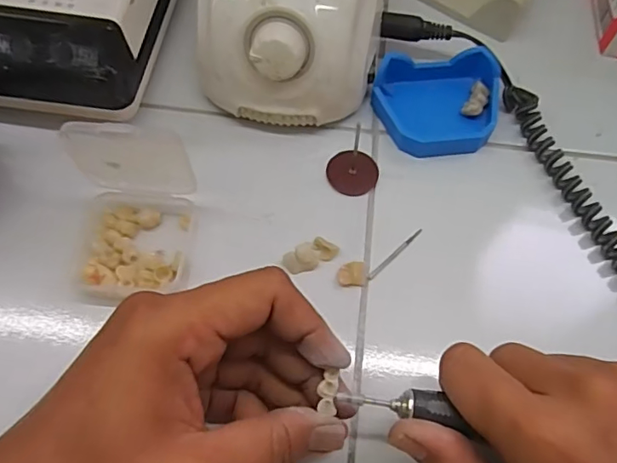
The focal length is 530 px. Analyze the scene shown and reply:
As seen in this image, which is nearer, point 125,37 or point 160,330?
point 160,330

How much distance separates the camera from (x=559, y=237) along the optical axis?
0.31m

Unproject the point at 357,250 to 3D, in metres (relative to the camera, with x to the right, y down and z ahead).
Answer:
(0.028, 0.011, 0.296)

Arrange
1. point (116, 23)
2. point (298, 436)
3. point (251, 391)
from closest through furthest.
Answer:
point (298, 436), point (251, 391), point (116, 23)

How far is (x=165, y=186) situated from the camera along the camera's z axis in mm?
283

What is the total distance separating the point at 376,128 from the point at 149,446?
22.3 cm

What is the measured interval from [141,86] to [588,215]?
10.66 inches

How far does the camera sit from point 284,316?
21.3 centimetres

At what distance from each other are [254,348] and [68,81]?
17.2 cm

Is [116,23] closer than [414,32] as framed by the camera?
Yes

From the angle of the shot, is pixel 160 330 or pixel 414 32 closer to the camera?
pixel 160 330

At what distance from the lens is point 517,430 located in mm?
187

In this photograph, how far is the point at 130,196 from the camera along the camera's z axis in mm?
291

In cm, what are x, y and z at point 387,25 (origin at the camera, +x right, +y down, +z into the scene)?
(5.1, -13.1, 33.0)

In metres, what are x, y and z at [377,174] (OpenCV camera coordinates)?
(0.042, -0.035, 0.314)

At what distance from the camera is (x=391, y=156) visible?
32.4 centimetres

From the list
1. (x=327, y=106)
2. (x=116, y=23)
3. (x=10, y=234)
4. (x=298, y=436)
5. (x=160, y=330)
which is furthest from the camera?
(x=10, y=234)

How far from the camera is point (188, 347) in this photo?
198 mm

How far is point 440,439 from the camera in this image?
208mm

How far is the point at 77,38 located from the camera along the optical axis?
10.88 inches

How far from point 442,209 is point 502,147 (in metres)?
0.06

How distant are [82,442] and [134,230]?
13.2 centimetres

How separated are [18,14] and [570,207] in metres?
0.32
